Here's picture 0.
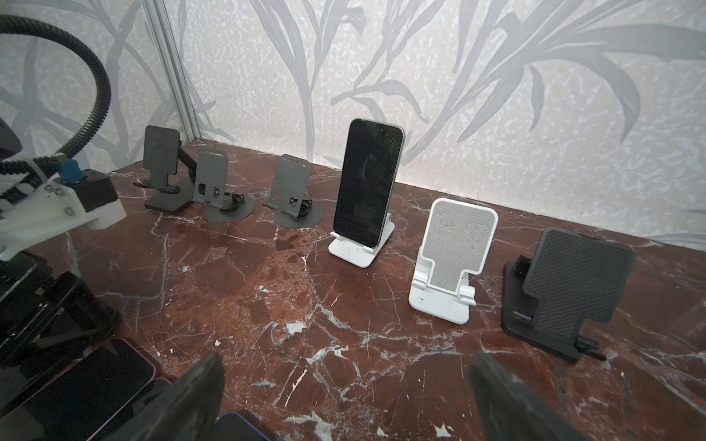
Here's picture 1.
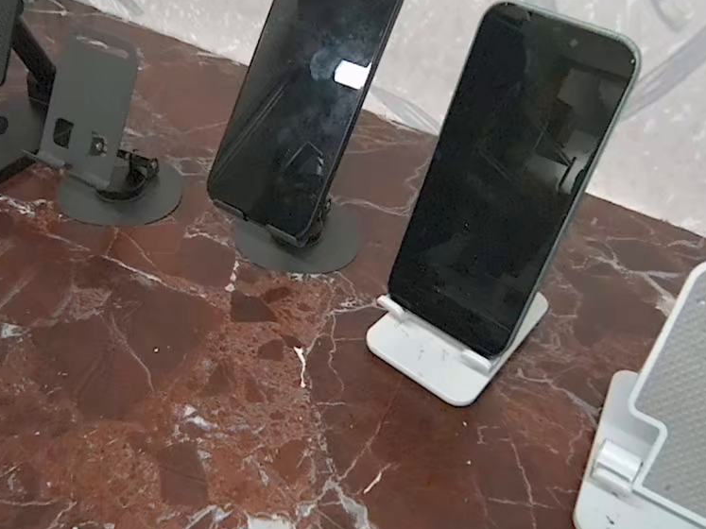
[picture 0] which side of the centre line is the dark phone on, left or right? left
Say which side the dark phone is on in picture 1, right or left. right
